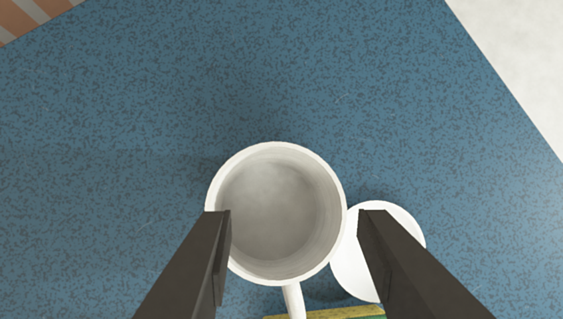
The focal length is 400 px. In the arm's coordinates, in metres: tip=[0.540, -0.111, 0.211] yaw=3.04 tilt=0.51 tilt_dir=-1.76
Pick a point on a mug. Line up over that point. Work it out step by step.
Mug: pixel (280, 215)
Where the gripper would land: (269, 215)
Offset right in the picture ≈ 0.009 m
Offset up in the picture ≈ 0.000 m
Picture right, in the arm's axes = (cos(yaw), sin(yaw)) = (cos(3.04), sin(3.04)) = (-0.995, 0.101)
Picture up, in the arm's axes = (-sin(yaw), cos(yaw)) = (-0.101, -0.995)
Move = offset right · picture right + offset up · picture up = 0.009 · (-0.995, 0.101) + 0.000 · (-0.101, -0.995) = (-0.009, 0.001) m
Target = tip + move = (0.540, -0.111) + (-0.009, 0.001) = (0.531, -0.110) m
Distance to move = √((-0.009)² + 0.001²) = 0.009 m
Lined up already (within 0.02 m)? 0.009 < 0.02, so yes
